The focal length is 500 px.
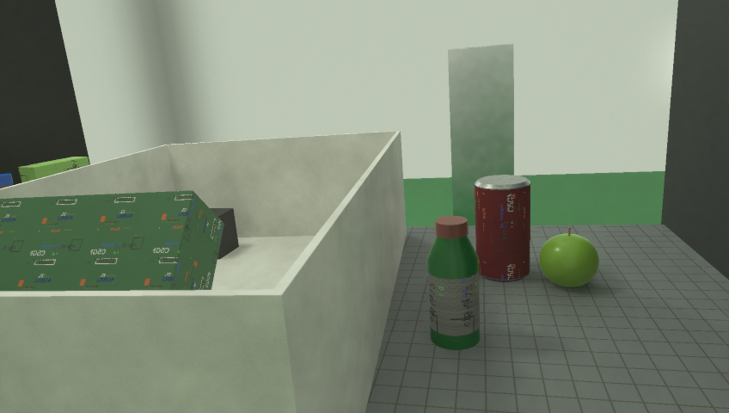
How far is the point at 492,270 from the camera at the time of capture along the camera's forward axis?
611 mm

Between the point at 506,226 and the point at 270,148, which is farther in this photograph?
the point at 270,148

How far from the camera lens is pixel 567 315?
52.1 centimetres

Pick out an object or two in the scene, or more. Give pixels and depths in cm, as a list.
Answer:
- bottle (453,286): 45.6 cm
- can (503,227): 59.1 cm

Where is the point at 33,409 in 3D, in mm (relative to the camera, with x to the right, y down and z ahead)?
(-164, 100, 248)

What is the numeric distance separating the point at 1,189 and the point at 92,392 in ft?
1.305

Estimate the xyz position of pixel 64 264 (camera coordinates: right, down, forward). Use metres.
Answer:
(-0.261, 0.051, 0.435)

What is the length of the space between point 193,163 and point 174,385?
663 millimetres

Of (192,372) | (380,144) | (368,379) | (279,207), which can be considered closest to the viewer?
(192,372)

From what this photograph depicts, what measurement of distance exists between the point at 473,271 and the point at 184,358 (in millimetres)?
295

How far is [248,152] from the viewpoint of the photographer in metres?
0.824

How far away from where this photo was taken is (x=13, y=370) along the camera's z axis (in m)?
0.244

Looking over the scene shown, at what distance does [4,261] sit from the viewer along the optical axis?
1.467 feet

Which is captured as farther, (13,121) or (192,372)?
(13,121)

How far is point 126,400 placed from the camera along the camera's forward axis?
0.238 metres

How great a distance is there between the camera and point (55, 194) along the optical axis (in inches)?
23.62

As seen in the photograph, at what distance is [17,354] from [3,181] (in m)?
0.523

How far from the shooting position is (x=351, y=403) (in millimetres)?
342
